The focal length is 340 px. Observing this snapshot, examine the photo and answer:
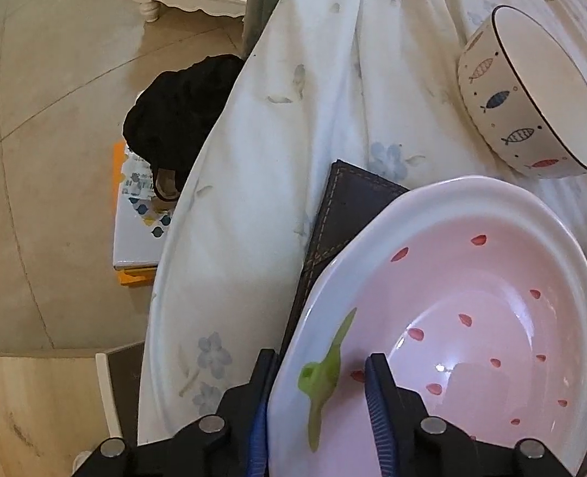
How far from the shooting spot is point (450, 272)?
0.13 m

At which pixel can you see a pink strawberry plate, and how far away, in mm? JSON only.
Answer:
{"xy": [470, 319], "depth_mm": 134}

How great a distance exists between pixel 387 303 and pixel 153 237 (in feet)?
1.17

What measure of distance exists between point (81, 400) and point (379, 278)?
0.42 metres

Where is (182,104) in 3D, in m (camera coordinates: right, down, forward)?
(-0.120, -0.146, 0.329)

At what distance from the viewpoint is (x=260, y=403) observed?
0.282 ft

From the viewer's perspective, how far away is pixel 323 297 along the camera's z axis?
0.10 metres

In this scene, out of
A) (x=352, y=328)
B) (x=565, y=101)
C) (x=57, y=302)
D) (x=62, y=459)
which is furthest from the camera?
(x=57, y=302)

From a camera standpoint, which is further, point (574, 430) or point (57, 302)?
point (57, 302)

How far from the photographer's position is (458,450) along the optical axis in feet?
0.19

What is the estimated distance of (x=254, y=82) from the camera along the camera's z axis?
0.515 feet

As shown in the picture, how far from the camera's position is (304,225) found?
0.14 metres

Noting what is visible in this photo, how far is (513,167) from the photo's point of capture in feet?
0.53

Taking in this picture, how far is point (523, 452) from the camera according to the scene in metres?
0.05

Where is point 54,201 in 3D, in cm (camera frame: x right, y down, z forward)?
(-47.4, -8.8, 53.9)

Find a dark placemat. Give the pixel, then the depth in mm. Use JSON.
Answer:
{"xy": [351, 210], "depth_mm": 139}

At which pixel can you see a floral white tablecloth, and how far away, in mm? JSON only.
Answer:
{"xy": [263, 156], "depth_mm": 142}

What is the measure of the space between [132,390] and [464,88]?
0.47 m

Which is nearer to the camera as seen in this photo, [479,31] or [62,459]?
[479,31]

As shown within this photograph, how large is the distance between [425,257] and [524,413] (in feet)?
0.38
